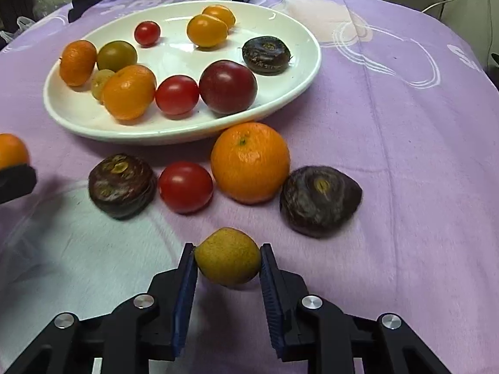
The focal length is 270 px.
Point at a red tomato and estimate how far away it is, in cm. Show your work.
Pixel: (184, 185)
Opposite edges: (158, 187), (213, 187)
Span in the image = 213 - 158 = 55 px
Physical span ≈ 3.0 cm
Depth = focal length * physical span / span in the image = 270 * 3.0 / 55 = 14.7 cm
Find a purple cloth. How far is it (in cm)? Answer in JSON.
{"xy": [452, 244], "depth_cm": 13.0}
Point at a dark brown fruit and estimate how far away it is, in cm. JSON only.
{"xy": [319, 198], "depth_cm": 13.7}
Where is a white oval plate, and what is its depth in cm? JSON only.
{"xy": [76, 110], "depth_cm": 19.8}
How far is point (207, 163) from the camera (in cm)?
17.5
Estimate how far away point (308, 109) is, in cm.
20.4
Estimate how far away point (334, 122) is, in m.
0.20
